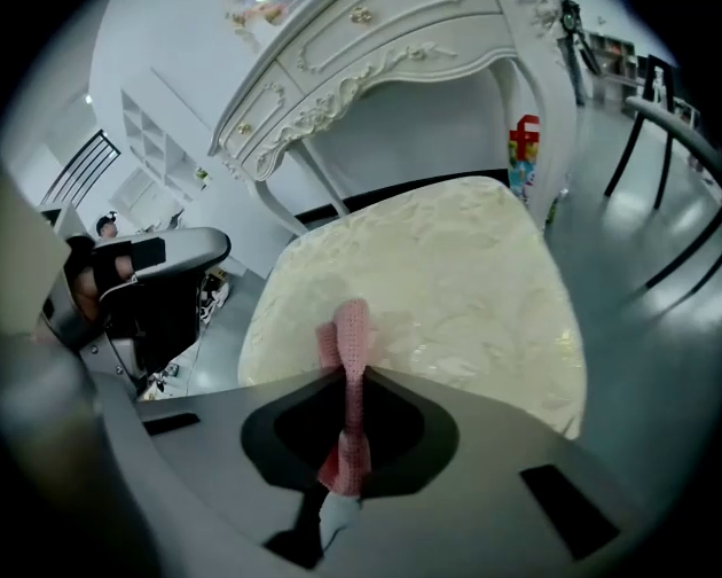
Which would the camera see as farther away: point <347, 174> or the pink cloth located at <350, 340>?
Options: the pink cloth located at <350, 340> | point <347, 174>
point <347, 174>

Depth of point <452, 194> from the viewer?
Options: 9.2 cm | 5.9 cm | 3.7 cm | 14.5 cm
14.5 cm

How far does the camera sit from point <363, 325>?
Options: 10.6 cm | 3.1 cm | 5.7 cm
10.6 cm

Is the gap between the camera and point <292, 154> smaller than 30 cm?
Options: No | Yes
No

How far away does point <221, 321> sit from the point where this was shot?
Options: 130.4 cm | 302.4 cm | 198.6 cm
130.4 cm

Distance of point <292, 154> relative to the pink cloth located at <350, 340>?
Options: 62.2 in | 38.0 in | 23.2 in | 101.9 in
38.0 in

